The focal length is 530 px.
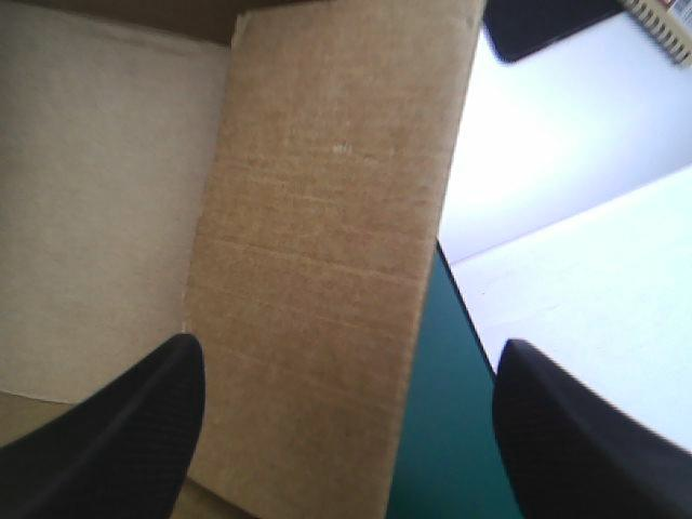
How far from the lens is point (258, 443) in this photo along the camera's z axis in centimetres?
18.3

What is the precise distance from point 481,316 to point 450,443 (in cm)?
6.8

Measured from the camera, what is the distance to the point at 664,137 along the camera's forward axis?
0.974ft

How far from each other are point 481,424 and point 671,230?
148 millimetres

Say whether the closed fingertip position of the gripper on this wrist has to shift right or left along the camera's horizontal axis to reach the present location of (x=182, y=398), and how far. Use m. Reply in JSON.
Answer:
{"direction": "left", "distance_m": 0.033}

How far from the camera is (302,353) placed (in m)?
0.18

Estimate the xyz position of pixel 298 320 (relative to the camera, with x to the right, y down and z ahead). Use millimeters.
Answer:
(-15, 29, 181)

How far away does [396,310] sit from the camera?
0.16 m

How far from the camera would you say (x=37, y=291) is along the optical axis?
0.26 m

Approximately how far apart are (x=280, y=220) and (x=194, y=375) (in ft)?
0.29

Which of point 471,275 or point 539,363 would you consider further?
point 471,275

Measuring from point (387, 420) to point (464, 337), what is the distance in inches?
5.37

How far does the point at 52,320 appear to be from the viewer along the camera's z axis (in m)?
0.26

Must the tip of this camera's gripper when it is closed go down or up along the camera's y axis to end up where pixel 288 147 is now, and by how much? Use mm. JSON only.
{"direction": "up", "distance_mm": 64}

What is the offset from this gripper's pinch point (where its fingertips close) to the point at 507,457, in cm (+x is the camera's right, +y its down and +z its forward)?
(3.3, 1.5, -0.8)

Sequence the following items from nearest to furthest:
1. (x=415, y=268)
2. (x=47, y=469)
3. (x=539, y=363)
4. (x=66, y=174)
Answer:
1. (x=47, y=469)
2. (x=539, y=363)
3. (x=415, y=268)
4. (x=66, y=174)

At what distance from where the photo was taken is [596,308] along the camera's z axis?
0.29 m

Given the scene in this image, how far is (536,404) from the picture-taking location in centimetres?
9.9

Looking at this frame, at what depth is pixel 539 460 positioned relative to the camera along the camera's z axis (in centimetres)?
9.9

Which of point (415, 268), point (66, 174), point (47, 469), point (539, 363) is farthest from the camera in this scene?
point (66, 174)

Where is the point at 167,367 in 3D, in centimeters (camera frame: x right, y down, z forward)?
(-3.3, 2.5, 10.1)

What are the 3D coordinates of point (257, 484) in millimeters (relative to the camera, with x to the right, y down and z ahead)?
(-29, 84, 181)

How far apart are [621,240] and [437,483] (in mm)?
163

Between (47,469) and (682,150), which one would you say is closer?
(47,469)

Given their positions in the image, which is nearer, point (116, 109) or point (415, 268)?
point (415, 268)

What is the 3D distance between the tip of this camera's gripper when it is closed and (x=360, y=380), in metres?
0.04

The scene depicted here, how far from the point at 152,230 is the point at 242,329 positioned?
9.5 centimetres
